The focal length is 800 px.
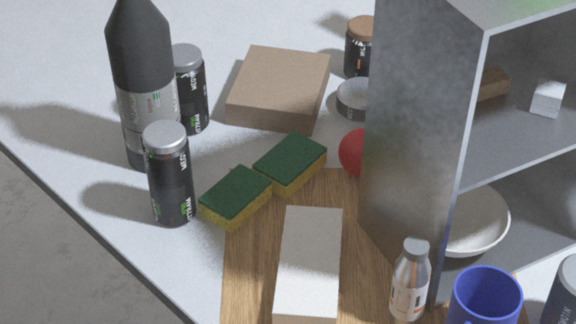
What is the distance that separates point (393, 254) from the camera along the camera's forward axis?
1057 mm

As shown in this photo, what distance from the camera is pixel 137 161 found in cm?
119.3

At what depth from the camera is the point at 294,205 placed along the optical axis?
3.792 feet

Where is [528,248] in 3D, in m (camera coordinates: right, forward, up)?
(0.327, 1.085, -0.118)

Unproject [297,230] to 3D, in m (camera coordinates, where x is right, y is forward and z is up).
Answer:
(0.013, 1.074, -0.092)

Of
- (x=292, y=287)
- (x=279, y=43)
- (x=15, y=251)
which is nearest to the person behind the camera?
(x=292, y=287)

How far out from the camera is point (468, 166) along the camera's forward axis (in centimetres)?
90.0

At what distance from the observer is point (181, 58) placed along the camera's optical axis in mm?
1187

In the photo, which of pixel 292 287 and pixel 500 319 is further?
pixel 292 287

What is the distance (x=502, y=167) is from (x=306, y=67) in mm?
504

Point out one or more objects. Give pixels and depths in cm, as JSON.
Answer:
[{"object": "sponge", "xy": [235, 198], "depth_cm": 112.0}, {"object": "box", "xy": [278, 90], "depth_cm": 128.0}, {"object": "block", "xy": [548, 98], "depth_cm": 94.5}]

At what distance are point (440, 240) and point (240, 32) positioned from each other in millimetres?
702

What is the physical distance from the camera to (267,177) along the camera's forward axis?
1162 mm

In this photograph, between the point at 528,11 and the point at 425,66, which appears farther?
the point at 425,66

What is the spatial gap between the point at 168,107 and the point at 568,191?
0.567m

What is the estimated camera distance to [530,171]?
1145mm

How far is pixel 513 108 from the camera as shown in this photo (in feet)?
3.202

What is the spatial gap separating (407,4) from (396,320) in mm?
398
